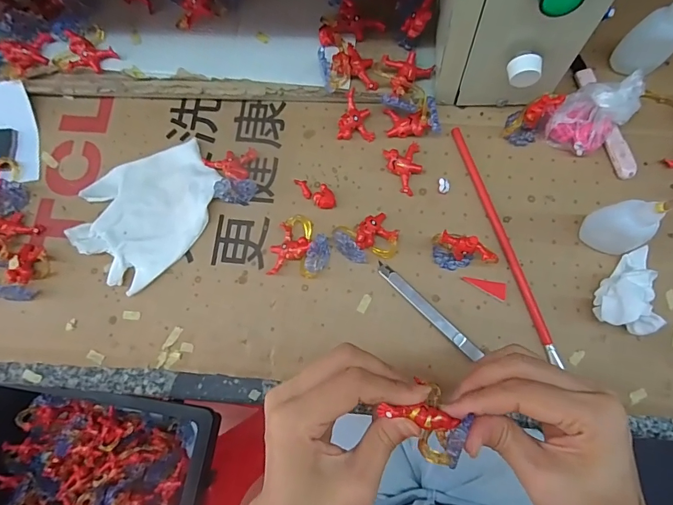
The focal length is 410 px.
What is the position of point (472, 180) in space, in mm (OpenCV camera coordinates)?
(129, -68, 379)

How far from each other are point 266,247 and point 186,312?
92 millimetres

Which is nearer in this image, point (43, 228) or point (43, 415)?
point (43, 228)

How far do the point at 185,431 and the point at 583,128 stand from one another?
60.4cm

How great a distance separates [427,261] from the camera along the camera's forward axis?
0.369m

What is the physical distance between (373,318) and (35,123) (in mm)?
396

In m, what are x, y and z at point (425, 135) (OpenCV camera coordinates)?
(0.087, -0.112, 0.393)

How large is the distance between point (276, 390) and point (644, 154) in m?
0.394

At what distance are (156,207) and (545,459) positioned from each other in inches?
14.84

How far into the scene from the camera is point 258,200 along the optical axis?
0.404 m

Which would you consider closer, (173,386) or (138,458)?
(173,386)

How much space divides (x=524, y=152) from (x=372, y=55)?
0.576 feet

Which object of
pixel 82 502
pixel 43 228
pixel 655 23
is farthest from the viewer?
pixel 82 502

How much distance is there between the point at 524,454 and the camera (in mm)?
211

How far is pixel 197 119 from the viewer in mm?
429

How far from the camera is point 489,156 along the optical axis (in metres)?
0.385

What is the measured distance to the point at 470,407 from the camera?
22.1 centimetres

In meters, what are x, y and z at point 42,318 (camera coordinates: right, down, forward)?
(-0.270, 0.061, 0.401)

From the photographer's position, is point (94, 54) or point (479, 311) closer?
point (479, 311)

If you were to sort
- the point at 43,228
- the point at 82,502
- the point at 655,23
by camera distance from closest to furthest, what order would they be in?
the point at 655,23
the point at 43,228
the point at 82,502

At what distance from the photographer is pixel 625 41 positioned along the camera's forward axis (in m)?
0.363

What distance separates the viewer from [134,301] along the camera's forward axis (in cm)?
39.1

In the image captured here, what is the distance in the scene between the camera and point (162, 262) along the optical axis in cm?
39.2
